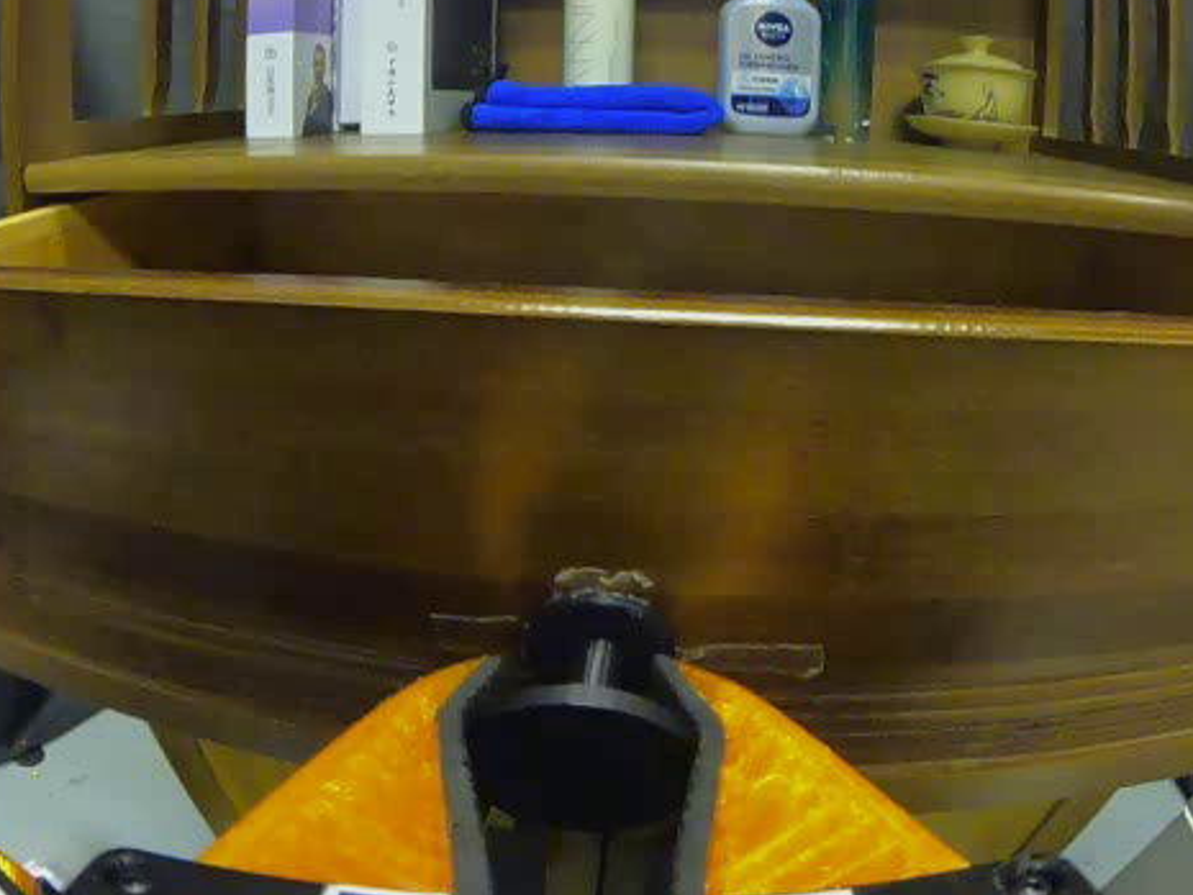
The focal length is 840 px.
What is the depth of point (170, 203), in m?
0.352
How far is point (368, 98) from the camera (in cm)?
40.1
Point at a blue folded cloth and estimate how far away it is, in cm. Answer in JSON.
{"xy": [596, 111], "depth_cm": 43.1}
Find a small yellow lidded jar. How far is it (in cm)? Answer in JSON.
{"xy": [976, 85], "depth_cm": 46.1}
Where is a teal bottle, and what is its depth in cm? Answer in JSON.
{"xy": [847, 39], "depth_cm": 46.1}
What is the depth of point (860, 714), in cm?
15.4
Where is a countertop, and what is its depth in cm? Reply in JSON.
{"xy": [1122, 193], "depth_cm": 24.6}
